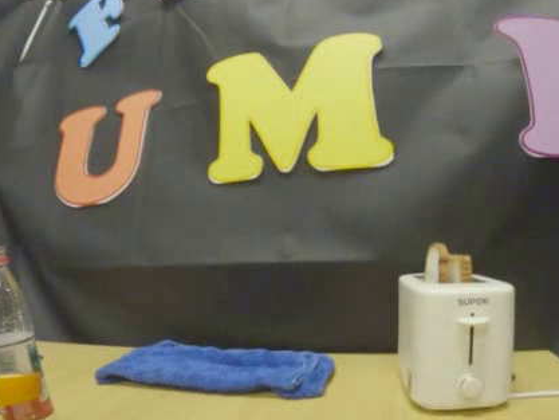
Work out how far the blue cloth at x=219, y=368 is from the spot at pixel x=235, y=265. No need to be exact. Write numbers in words.

nine inches

Work out how far the bottle at x=3, y=324 is from the white toaster at x=455, y=337. No need to be exact. Write numbers in words.

eighteen inches

Work out how far the spot at pixel x=447, y=238 is from the spot at pixel x=528, y=322. No need to be exact. Write numbers in words.

eight inches

Work out how far the spot at pixel x=307, y=204 is from the spot at pixel x=193, y=409. No need to be exact. Write numbers in words.

seventeen inches

Work out how far the spot at pixel x=428, y=411 is from the spot at pixel x=211, y=299. No need to be exact. Write numbers in words.

eighteen inches

Quick one: depth of the white toaster at x=455, y=337? No need to be exact. Write numbers in words.

sixteen inches

